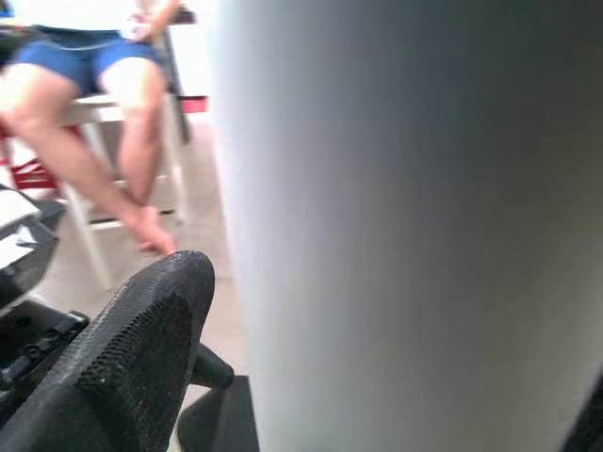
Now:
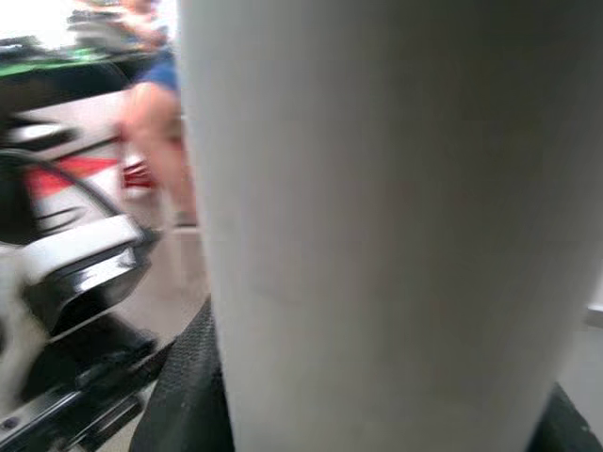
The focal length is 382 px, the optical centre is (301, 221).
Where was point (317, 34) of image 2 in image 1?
out of view
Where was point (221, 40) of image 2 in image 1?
out of view
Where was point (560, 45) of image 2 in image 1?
out of view
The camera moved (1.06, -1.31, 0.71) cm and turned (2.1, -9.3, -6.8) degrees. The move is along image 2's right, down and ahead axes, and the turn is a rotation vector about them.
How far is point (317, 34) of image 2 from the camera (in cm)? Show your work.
In image 1: out of view, so can't triangulate
Estimated depth ≈ 4.1 cm
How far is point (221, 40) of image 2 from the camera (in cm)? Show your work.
In image 1: out of view, so can't triangulate
Estimated depth ≈ 4.5 cm
